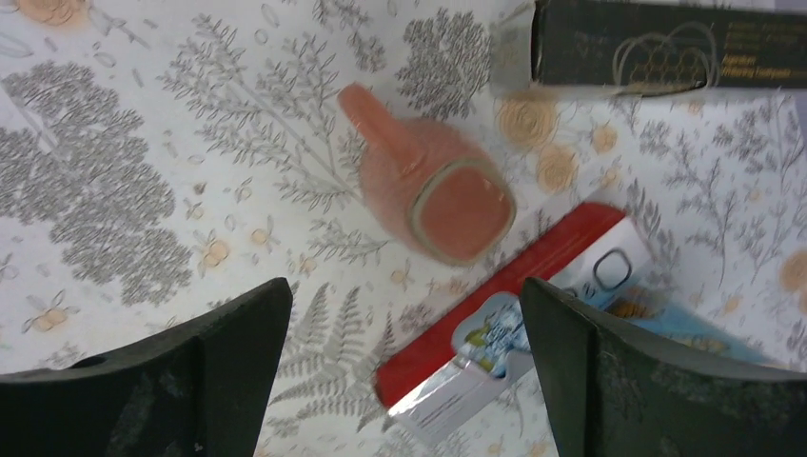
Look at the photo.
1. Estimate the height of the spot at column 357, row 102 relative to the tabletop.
around 4.9 cm
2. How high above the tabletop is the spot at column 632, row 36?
around 4.8 cm
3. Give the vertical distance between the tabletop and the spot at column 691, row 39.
around 4.7 cm
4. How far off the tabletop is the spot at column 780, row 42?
around 4.8 cm
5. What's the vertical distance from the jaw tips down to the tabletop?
around 10.7 cm
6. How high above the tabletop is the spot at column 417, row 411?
around 4.3 cm
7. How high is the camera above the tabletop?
around 24.1 cm
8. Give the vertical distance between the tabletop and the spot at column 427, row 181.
around 8.6 cm
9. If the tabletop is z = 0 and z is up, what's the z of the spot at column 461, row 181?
around 8.8 cm
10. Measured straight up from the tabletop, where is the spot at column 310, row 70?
around 0.0 cm
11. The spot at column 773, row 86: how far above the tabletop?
around 4.8 cm
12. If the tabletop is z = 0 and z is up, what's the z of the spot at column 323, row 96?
around 0.0 cm
